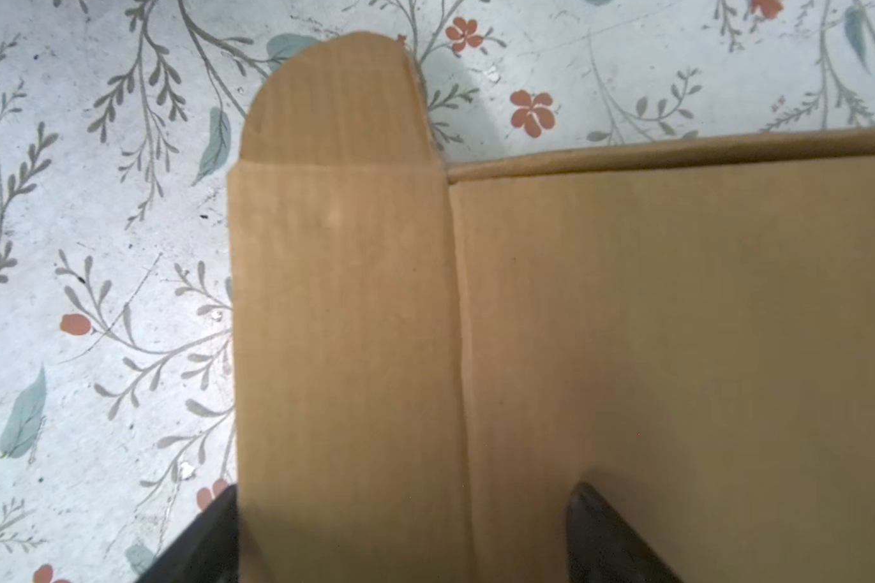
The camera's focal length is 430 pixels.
the box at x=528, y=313 in-plane end effector correction:
1.0 inches to the right and 1.4 inches up
forward fingertip travel left to the box:
0.8 inches
